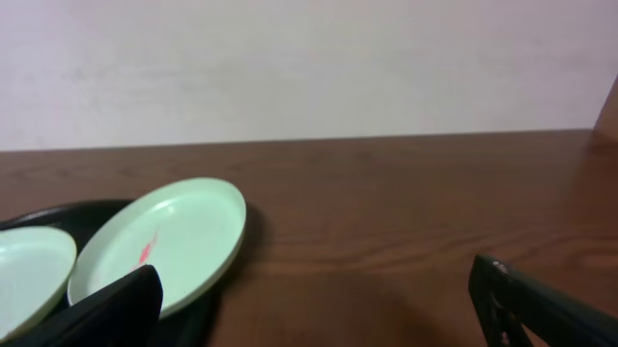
Projected onto the approach axis, the distance from the fingertips to the plate at (x=175, y=231) comes to 222 mm.
From the hand's current position, the small rectangular tray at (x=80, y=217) is to the left.
With respect to the gripper tips, the lateral displacement of the plate at (x=175, y=231) is 150 mm to the left.
In the gripper's forward direction, the gap from the tips to the small rectangular tray measures 265 mm.
